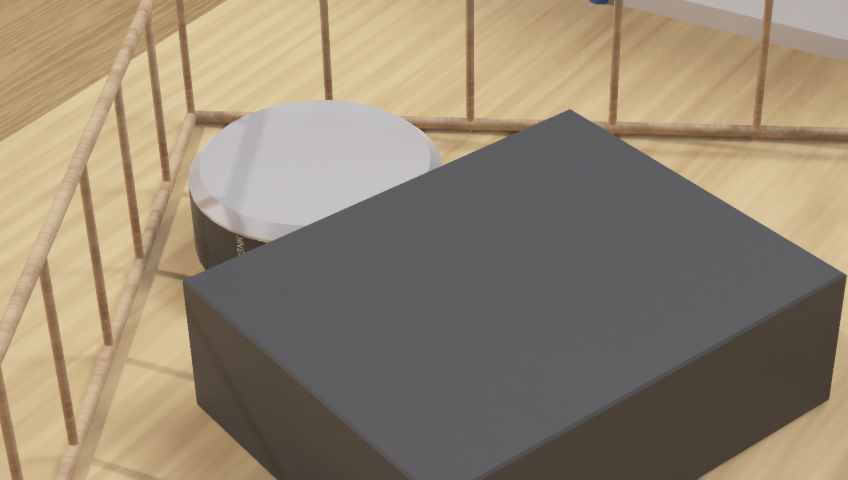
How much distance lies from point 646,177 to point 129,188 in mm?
168

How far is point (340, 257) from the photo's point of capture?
1.766 feet

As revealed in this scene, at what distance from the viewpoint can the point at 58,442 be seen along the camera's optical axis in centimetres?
54.7

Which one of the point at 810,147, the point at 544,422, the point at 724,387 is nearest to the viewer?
the point at 544,422

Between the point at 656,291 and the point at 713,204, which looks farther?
the point at 713,204

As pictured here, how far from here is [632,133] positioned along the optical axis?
26.74 inches

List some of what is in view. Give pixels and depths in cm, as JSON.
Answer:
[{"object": "box", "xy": [517, 324], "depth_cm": 51.0}]

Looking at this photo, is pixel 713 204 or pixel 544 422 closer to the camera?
pixel 544 422

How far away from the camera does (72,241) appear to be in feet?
2.073

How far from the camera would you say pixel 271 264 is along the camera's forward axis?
536mm

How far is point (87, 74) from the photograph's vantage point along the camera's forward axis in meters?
2.352

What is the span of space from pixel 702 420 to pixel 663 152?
0.584ft

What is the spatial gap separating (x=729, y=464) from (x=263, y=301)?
144 mm

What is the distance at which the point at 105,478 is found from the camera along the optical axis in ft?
1.749

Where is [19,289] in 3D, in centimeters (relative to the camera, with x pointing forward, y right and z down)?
(48.0, -10.7, 1.3)

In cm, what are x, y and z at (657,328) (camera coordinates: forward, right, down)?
(50.8, 6.5, 2.5)

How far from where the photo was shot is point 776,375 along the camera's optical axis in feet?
1.734

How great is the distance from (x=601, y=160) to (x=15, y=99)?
1.824m
